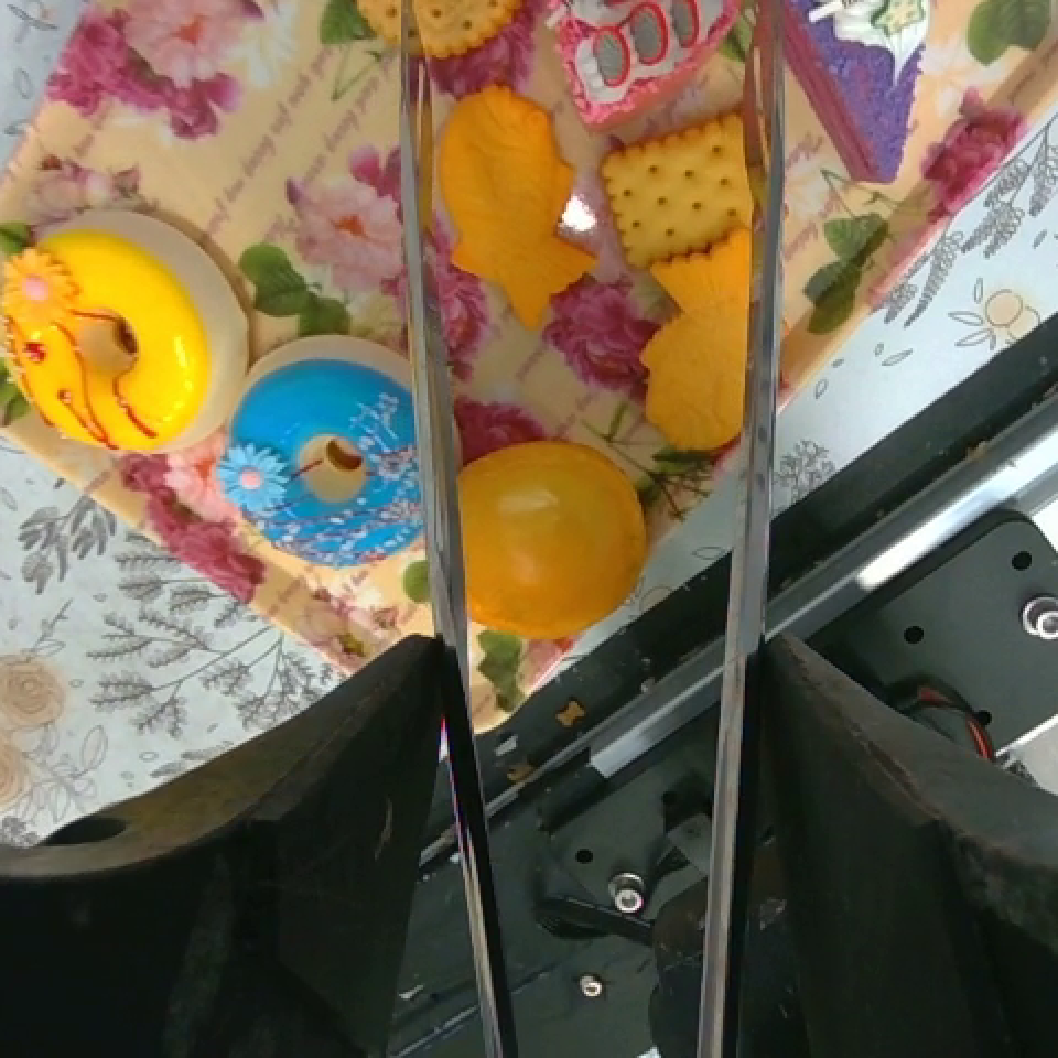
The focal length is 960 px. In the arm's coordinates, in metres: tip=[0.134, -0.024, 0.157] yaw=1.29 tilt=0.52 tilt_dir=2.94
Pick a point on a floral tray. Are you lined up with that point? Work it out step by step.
Floral tray: at (214, 120)
Going straight down, the gripper lands at: (629, 426)
Offset right in the image ≈ -0.116 m
Offset up in the image ≈ 0.089 m
Image right, in the arm's axes = (cos(yaw), sin(yaw)) = (cos(1.29), sin(1.29)) = (0.277, 0.961)
Image up, in the arm's axes = (-sin(yaw), cos(yaw)) = (-0.961, 0.277)
Move = offset right · image right + offset up · image up = -0.116 · (0.277, 0.961) + 0.089 · (-0.961, 0.277) = (-0.118, -0.087) m
New position = tip + move = (0.134, -0.024) + (-0.118, -0.087) = (0.016, -0.111) m
Distance to move = √((-0.118)² + (-0.087)²) = 0.147 m
Lined up (within 0.02 m)? 0.147 ≥ 0.02, so no
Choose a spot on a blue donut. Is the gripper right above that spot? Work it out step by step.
Blue donut: at (318, 397)
Going straight down, the gripper lands at: (629, 426)
Offset right in the image ≈ -0.085 m
Offset up in the image ≈ 0.016 m
Image right, in the arm's axes = (cos(yaw), sin(yaw)) = (cos(1.29), sin(1.29)) = (0.277, 0.961)
Image up, in the arm's axes = (-sin(yaw), cos(yaw)) = (-0.961, 0.277)
Move = offset right · image right + offset up · image up = -0.085 · (0.277, 0.961) + 0.016 · (-0.961, 0.277) = (-0.039, -0.077) m
New position = tip + move = (0.134, -0.024) + (-0.039, -0.077) = (0.095, -0.101) m
Distance to move = √((-0.039)² + (-0.077)²) = 0.086 m
Lined up (within 0.02 m)? 0.086 ≥ 0.02, so no
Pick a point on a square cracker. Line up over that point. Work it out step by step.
Square cracker: at (675, 181)
Going straight down, the gripper lands at: (629, 426)
Offset right in the image ≈ 0.014 m
Offset up in the image ≈ 0.071 m
Image right, in the arm's axes = (cos(yaw), sin(yaw)) = (cos(1.29), sin(1.29)) = (0.277, 0.961)
Image up, in the arm's axes = (-sin(yaw), cos(yaw)) = (-0.961, 0.277)
Move = offset right · image right + offset up · image up = 0.014 · (0.277, 0.961) + 0.071 · (-0.961, 0.277) = (-0.064, 0.033) m
New position = tip + move = (0.134, -0.024) + (-0.064, 0.033) = (0.070, 0.009) m
Distance to move = √((-0.064)² + 0.033²) = 0.072 m
Lined up before the move (within 0.02 m)? 0.072 ≥ 0.02, so no
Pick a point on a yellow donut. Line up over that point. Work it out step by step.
Yellow donut: at (124, 364)
Going straight down, the gripper lands at: (629, 426)
Offset right in the image ≈ -0.141 m
Offset up in the image ≈ 0.025 m
Image right, in the arm's axes = (cos(yaw), sin(yaw)) = (cos(1.29), sin(1.29)) = (0.277, 0.961)
Image up, in the arm's axes = (-sin(yaw), cos(yaw)) = (-0.961, 0.277)
Move = offset right · image right + offset up · image up = -0.141 · (0.277, 0.961) + 0.025 · (-0.961, 0.277) = (-0.063, -0.129) m
New position = tip + move = (0.134, -0.024) + (-0.063, -0.129) = (0.071, -0.153) m
Distance to move = √((-0.063)² + (-0.129)²) = 0.144 m
Lined up before the move (within 0.02 m)? 0.144 ≥ 0.02, so no
